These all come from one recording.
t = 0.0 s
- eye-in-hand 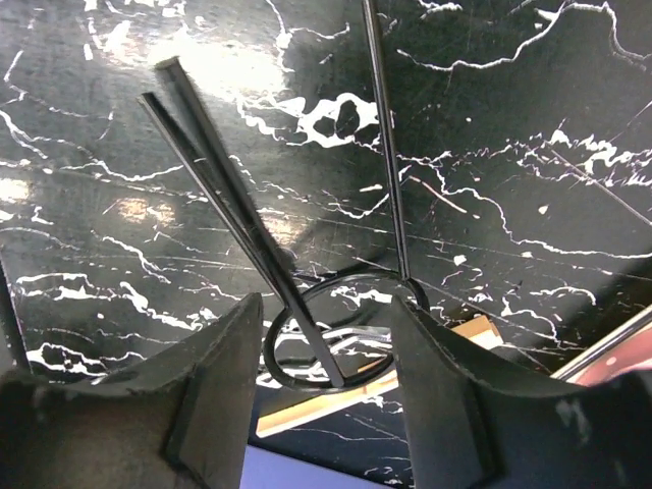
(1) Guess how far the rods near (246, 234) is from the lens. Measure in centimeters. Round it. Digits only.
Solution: 22
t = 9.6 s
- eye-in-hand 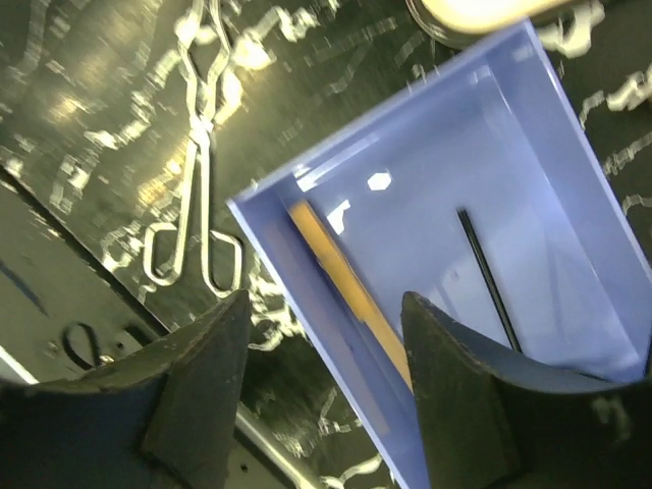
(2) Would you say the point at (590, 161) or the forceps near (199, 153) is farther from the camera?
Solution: forceps near (199, 153)
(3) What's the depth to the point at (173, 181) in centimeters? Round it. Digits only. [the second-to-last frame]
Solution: 20
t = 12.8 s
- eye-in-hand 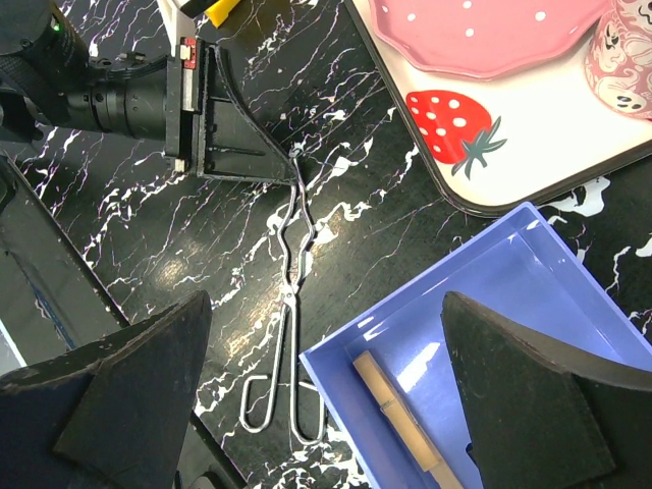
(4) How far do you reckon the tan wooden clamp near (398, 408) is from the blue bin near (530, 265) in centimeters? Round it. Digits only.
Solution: 14
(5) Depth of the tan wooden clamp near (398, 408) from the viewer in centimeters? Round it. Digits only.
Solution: 28
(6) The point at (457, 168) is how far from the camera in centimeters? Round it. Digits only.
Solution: 31
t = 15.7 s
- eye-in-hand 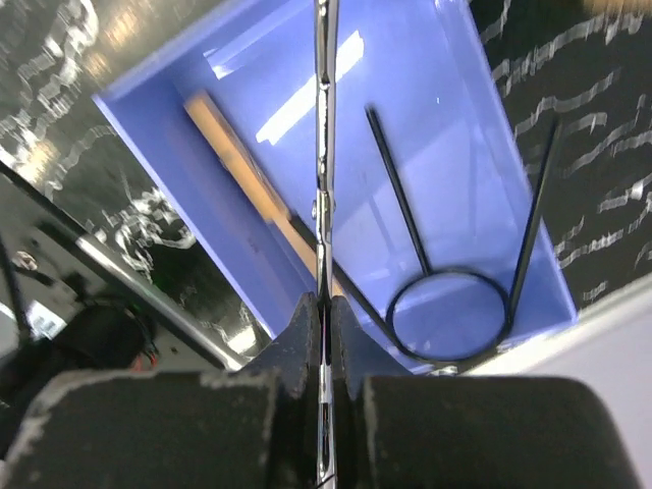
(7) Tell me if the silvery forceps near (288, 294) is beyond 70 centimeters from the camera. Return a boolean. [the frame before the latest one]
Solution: false
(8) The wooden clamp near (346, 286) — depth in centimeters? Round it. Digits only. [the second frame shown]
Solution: 27
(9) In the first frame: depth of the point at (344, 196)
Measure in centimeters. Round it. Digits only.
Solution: 20
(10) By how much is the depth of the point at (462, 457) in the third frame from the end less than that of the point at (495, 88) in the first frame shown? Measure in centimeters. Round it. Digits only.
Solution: 9
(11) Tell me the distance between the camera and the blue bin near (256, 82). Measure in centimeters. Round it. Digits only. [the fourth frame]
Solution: 25
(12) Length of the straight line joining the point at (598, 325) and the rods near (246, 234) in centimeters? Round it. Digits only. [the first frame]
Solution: 22
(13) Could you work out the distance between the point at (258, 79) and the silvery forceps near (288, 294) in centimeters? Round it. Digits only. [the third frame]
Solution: 21
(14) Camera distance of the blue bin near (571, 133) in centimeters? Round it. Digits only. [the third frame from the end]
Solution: 19
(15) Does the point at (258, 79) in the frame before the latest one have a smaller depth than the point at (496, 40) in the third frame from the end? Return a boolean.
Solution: false
